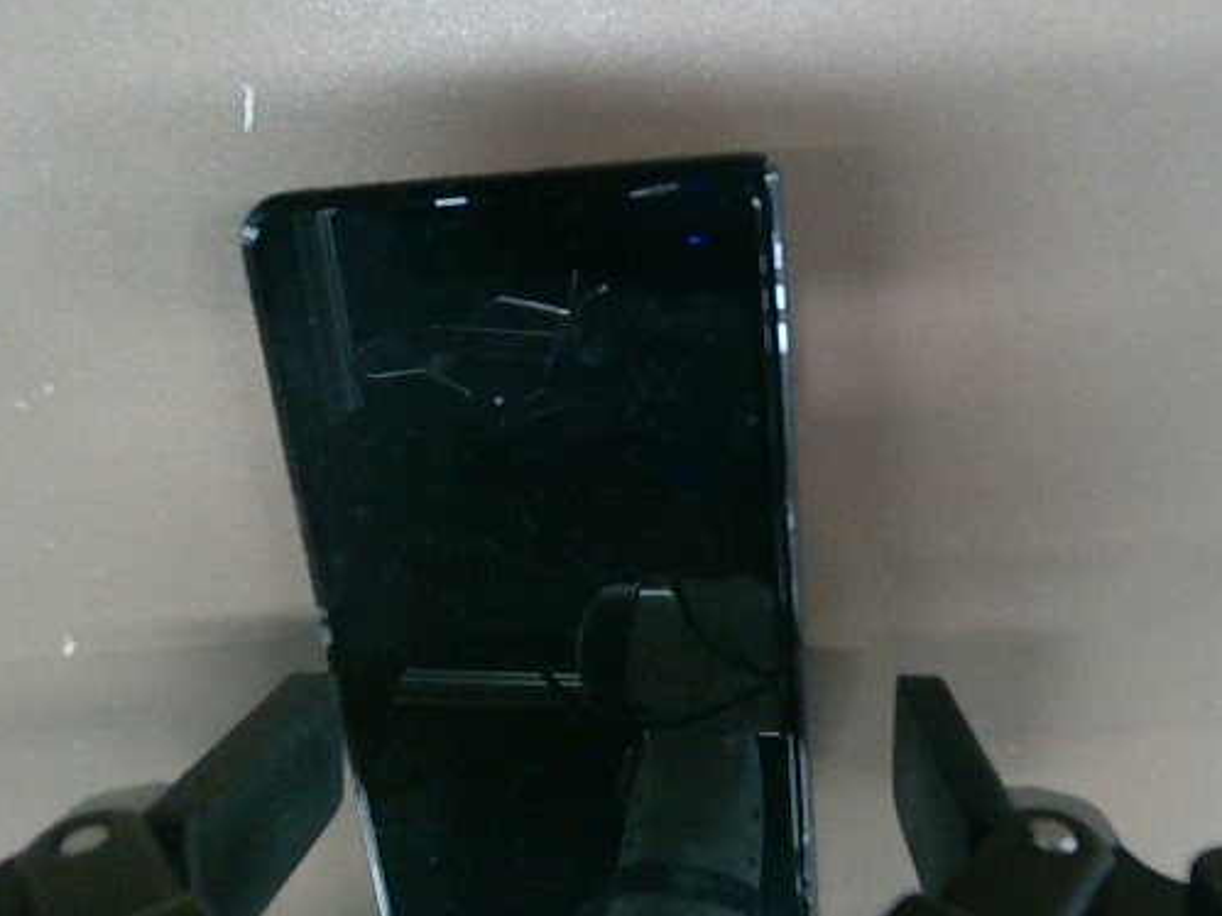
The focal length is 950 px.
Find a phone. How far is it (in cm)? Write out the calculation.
Location: (530, 366)
Endpoints: (312, 571), (793, 543)
Apparent size = sqrt((793 - 312)^2 + (571 - 543)^2) = 482 px
True size: about 6.7 cm
Distance from the camera = focal length * true size / apparent size = 950 * 6.7 / 482 = 13.2 cm
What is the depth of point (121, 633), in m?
0.148
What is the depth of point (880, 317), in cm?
13.4
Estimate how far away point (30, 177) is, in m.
0.127
